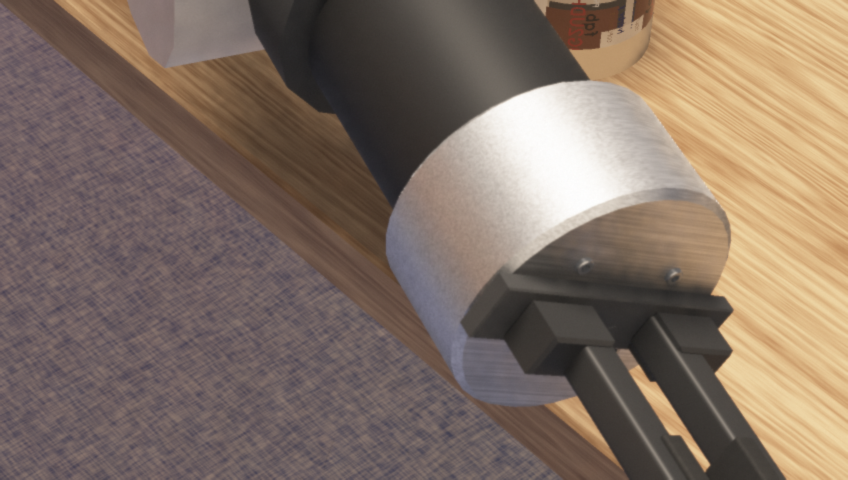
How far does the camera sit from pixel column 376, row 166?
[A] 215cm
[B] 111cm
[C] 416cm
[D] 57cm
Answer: [D]
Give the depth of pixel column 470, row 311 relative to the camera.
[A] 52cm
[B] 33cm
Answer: [A]
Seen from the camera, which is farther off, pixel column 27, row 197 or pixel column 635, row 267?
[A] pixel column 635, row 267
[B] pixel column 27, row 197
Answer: [B]
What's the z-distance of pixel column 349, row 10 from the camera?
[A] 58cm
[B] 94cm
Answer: [A]
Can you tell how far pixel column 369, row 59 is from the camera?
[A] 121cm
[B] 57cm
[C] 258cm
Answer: [B]
